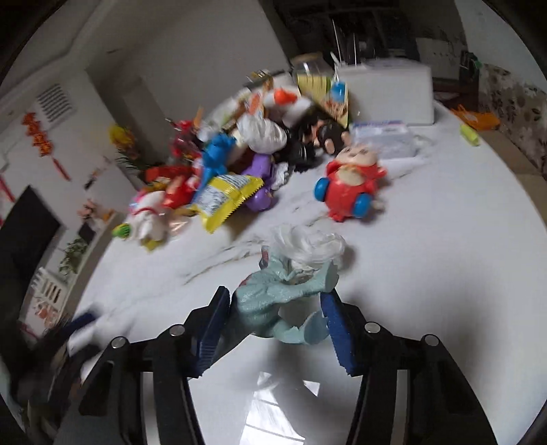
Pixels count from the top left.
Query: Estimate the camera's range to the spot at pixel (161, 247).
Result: 29.1 cm
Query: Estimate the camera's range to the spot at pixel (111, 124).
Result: 190.3 cm
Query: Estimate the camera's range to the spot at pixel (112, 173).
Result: 203.5 cm
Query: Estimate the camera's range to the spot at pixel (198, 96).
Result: 270.7 cm
